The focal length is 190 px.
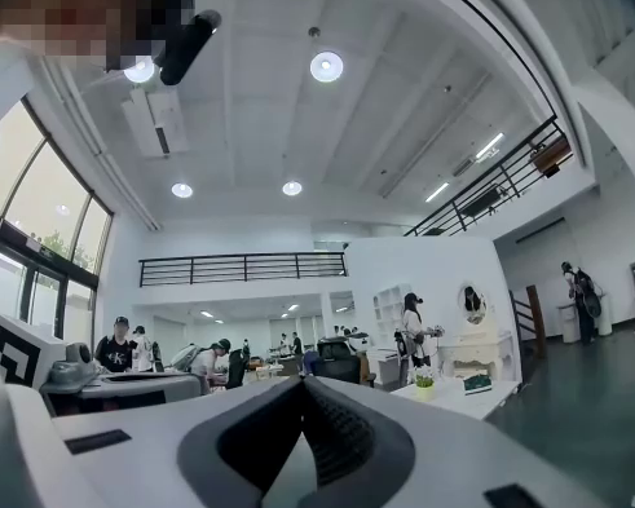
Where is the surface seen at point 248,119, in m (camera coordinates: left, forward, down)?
(1.561, 4.107, -3.243)

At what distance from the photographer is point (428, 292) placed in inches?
121.70

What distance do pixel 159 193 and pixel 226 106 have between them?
3394mm

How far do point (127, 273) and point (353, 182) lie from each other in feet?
24.466

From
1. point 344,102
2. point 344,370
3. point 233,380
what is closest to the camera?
point 344,370

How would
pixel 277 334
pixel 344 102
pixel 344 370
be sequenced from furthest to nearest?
1. pixel 277 334
2. pixel 344 102
3. pixel 344 370

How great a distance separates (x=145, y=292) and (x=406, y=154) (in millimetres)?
8638

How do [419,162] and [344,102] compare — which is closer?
[344,102]

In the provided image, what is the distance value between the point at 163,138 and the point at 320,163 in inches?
168.44

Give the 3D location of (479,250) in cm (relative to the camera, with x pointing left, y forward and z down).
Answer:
(-229.4, 237.1, -12.0)

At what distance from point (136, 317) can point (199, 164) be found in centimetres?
446.9

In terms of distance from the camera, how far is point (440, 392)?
0.892 meters

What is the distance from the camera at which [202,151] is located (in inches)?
170.80

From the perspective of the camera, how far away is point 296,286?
209.19 inches

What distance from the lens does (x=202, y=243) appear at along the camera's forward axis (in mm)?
5072

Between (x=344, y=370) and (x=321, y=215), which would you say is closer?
(x=344, y=370)

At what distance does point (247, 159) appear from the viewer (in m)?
5.101

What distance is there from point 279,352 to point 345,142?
293.71 inches

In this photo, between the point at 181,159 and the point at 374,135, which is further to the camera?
the point at 374,135

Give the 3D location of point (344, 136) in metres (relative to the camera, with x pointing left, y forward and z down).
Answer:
(-0.779, 5.187, -3.325)

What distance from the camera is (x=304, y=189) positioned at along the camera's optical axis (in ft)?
21.624

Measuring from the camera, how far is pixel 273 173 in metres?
5.803

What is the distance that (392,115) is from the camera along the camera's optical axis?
4663 millimetres
